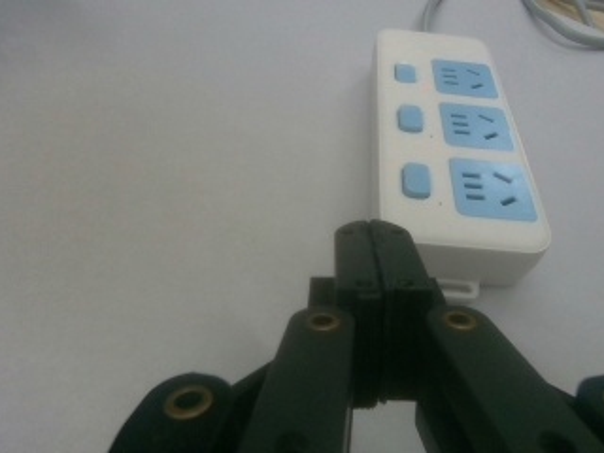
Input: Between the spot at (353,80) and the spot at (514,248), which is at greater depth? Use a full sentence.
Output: Measured from the camera, the farther of the spot at (353,80) and the spot at (514,248) is the spot at (353,80).
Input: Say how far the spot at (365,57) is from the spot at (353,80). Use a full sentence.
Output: The real-world distance between the spot at (365,57) and the spot at (353,80) is approximately 3.0 cm.
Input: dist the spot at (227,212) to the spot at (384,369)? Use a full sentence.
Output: The real-world distance between the spot at (227,212) and the spot at (384,369) is approximately 13.5 cm.
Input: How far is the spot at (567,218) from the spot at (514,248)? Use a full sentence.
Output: The distance of the spot at (567,218) from the spot at (514,248) is about 7.4 cm.
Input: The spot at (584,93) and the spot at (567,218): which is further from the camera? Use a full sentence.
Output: Between the spot at (584,93) and the spot at (567,218), the more distant from the lens is the spot at (584,93).
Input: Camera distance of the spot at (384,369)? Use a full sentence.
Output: The depth of the spot at (384,369) is 8.0 cm.
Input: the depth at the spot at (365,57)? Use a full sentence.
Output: From the look of it, the spot at (365,57) is 28.5 cm from the camera.
